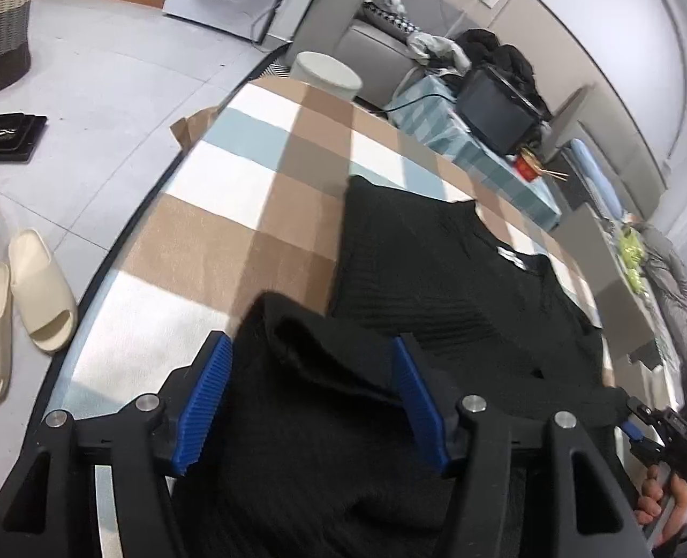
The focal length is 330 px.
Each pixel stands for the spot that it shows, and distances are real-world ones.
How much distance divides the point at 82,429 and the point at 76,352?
0.131 metres

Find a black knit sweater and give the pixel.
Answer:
(454, 280)

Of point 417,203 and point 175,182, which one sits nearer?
point 175,182

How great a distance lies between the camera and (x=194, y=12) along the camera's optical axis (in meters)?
1.347

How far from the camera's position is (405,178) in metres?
0.403

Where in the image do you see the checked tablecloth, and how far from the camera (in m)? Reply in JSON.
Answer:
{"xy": [234, 237], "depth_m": 0.241}

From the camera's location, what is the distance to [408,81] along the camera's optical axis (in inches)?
56.31

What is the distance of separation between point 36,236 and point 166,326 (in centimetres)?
72.3

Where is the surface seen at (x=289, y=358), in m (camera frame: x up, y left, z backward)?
(-0.041, 0.027, -0.165)

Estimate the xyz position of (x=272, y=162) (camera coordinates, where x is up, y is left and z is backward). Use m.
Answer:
(0.112, 0.067, -0.301)

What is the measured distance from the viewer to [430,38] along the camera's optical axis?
130.6cm

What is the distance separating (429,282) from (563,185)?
119.23 inches

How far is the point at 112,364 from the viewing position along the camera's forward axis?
0.510 ft

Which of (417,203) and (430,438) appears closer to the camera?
(430,438)

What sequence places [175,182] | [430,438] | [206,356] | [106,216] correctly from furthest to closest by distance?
[106,216] > [175,182] > [206,356] > [430,438]

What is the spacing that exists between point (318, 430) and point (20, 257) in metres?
0.803

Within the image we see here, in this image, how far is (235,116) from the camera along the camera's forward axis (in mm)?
309

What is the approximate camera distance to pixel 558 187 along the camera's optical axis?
248.3 centimetres

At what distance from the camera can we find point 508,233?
486 mm
